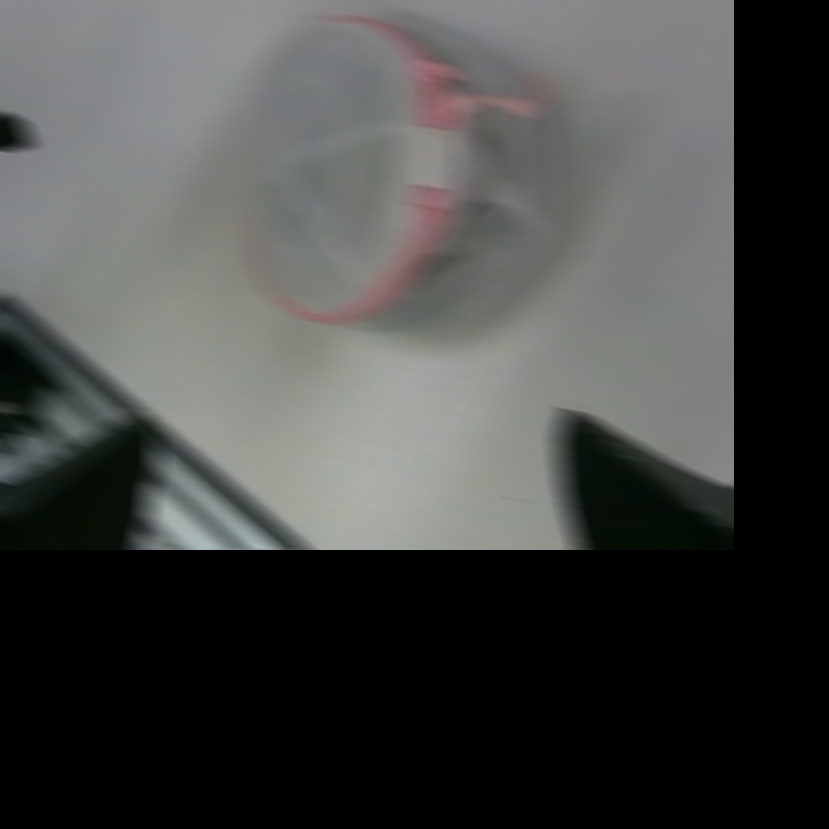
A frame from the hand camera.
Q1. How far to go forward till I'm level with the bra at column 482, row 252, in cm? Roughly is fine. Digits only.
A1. 16

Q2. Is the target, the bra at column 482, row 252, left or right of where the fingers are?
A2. right

